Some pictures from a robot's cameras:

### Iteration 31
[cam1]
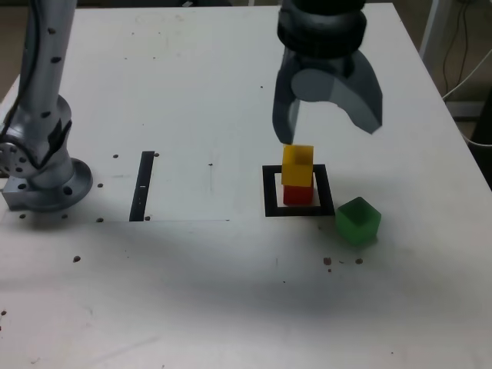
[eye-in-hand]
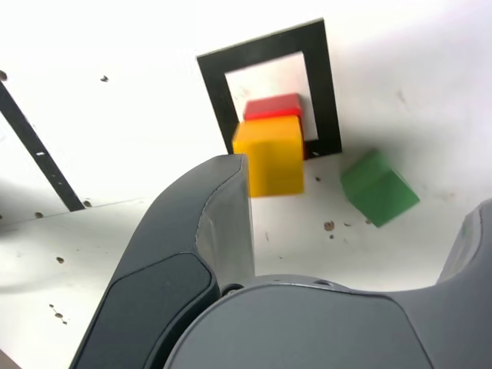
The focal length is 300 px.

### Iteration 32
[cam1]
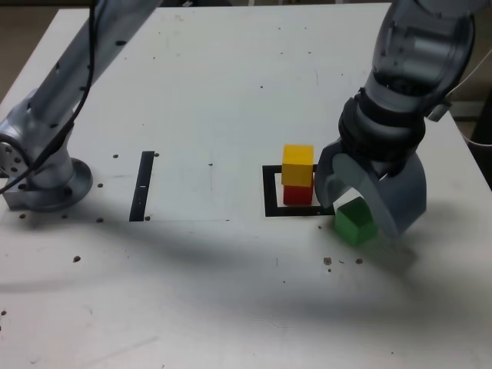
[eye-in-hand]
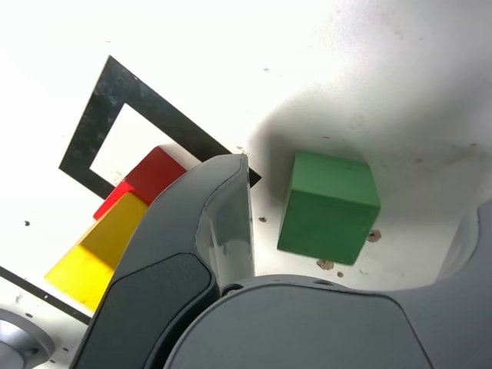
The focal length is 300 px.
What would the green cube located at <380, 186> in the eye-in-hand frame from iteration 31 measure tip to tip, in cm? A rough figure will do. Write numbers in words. Six centimetres.
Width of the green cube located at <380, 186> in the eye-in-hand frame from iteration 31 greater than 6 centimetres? No.
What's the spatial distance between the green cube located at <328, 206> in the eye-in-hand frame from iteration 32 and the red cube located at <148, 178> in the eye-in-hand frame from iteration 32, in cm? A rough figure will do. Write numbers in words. Ten centimetres.
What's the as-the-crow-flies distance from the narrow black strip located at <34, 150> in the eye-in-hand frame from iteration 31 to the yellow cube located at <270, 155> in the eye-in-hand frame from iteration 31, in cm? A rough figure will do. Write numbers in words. Twenty-four centimetres.
